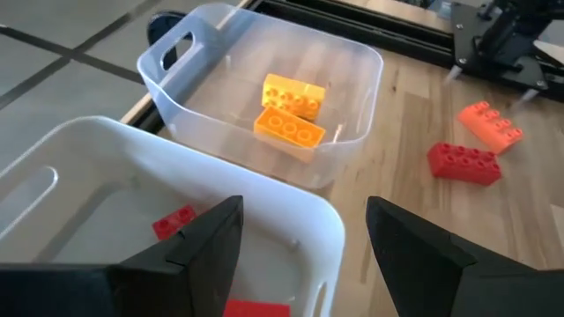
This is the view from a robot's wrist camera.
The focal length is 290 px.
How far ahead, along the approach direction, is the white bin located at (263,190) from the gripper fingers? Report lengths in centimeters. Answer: 7.0 cm
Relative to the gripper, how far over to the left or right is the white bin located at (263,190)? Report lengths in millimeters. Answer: Left 23 mm
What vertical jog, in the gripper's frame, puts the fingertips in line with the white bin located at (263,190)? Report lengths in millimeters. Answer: Down 25 mm
